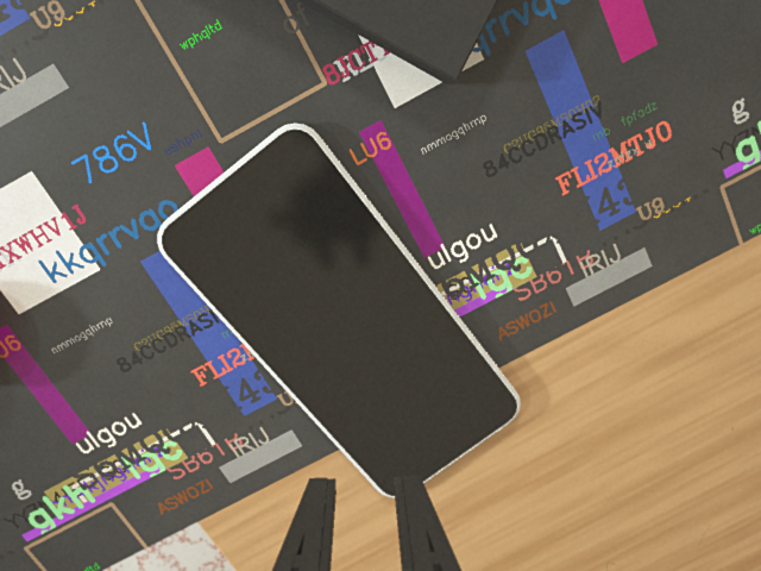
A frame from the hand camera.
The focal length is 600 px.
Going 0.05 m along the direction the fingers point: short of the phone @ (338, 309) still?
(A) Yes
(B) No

A

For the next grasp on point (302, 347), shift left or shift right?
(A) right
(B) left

B

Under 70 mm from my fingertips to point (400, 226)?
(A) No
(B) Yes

A

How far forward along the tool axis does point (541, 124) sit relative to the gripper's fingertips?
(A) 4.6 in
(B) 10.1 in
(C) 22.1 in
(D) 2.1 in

A

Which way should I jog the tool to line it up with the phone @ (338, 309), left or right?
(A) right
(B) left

B

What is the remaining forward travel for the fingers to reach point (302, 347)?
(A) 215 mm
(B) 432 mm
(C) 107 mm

C

